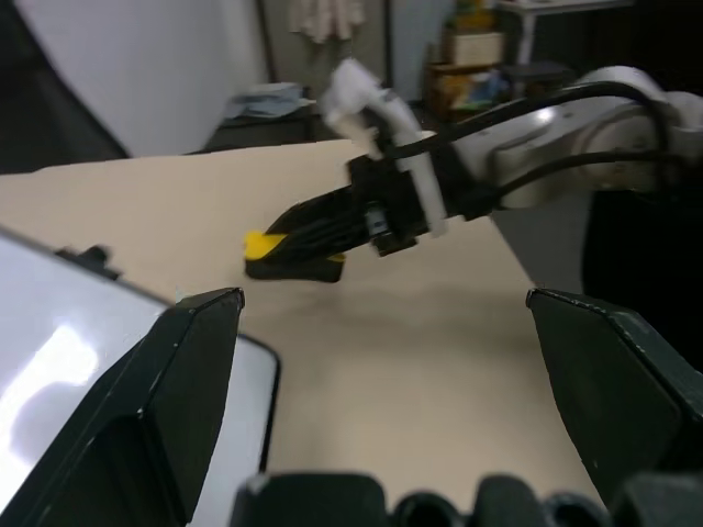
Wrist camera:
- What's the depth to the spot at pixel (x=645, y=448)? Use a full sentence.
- The range from the camera to the spot at pixel (x=645, y=448) is 0.065 metres.
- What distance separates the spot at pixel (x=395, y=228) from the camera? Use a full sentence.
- From where the picture was taken, the spot at pixel (x=395, y=228) is about 0.265 metres away.
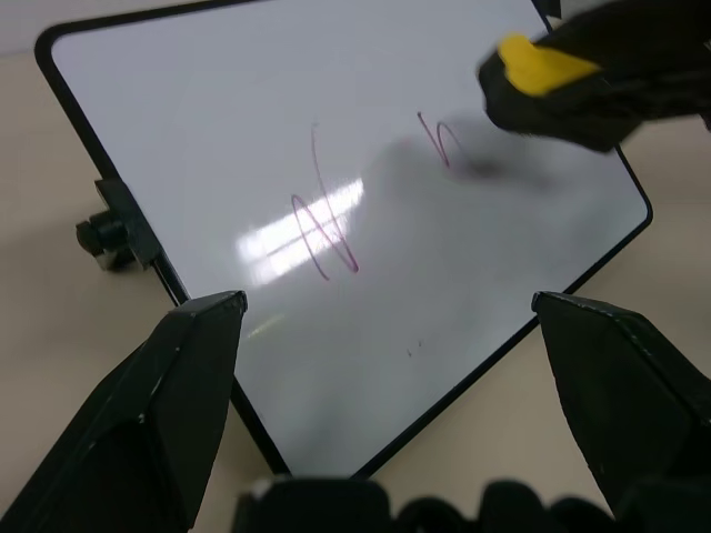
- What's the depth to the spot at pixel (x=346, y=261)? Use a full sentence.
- The range from the camera to the spot at pixel (x=346, y=261) is 0.184 metres.
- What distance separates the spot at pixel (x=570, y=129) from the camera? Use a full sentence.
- From where the picture was taken, the spot at pixel (x=570, y=129) is about 0.164 metres away.
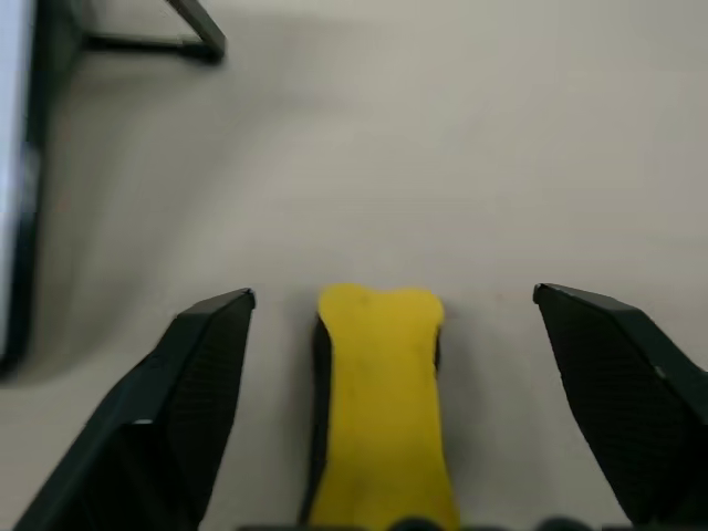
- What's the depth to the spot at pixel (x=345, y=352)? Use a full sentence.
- The range from the camera to the spot at pixel (x=345, y=352) is 0.106 metres.
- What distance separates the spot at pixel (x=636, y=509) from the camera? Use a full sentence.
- From where the picture was taken, the spot at pixel (x=636, y=509) is about 0.069 metres away.
